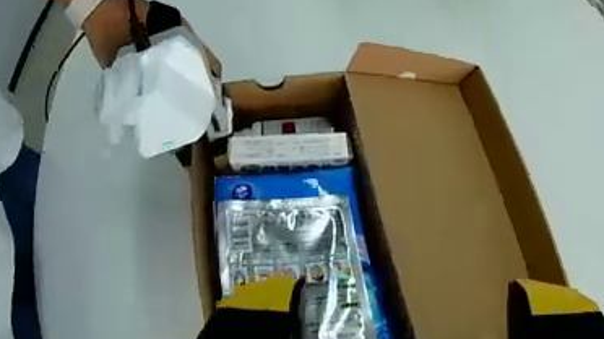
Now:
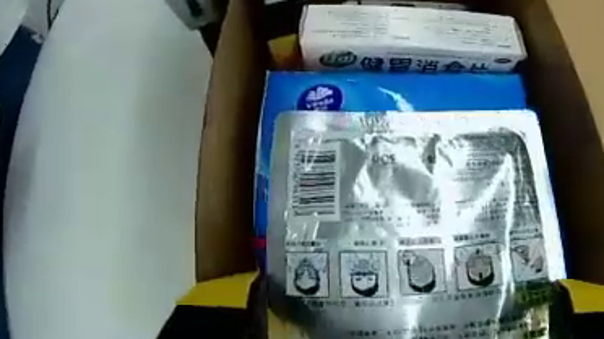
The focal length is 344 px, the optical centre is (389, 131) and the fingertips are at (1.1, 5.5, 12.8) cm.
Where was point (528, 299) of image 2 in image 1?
[343, 286]
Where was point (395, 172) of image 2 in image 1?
[275, 228]
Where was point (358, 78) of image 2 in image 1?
[261, 178]
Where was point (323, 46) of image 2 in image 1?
[241, 162]
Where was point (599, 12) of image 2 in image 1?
[418, 110]
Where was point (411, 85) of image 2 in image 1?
[287, 181]
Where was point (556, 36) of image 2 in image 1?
[362, 147]
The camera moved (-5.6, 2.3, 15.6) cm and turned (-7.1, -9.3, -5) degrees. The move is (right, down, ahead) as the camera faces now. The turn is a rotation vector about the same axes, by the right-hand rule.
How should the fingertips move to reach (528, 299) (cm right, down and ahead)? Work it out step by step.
Match in image 1: (343, 286)
Lens distortion: too large to triangulate
Estimated depth: about 11.5 cm
Right of the camera: about 5.4 cm
Down from the camera: about 6.6 cm
Offset = (right, down, depth) - fingertips = (5.4, 6.6, 11.5) - (1.1, 5.5, 12.8) = (4.3, 1.1, -1.3) cm
Between the fingers? maybe
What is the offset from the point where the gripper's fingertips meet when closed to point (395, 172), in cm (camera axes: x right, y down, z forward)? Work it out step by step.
Match in image 1: (275, 228)
Lens distortion: too large to triangulate
Estimated depth: about 13.7 cm
Right of the camera = (x - centre x) * depth / focal length = (395 - 389) * 13.7 / 344 = 0.2 cm
Down from the camera = (y - centre y) * depth / focal length = (172 - 131) * 13.7 / 344 = 1.6 cm
Offset = (right, down, depth) - fingertips = (0.2, 1.6, 13.7) - (1.1, 5.5, 12.8) = (-0.9, -3.9, 0.9) cm
Between the fingers? no
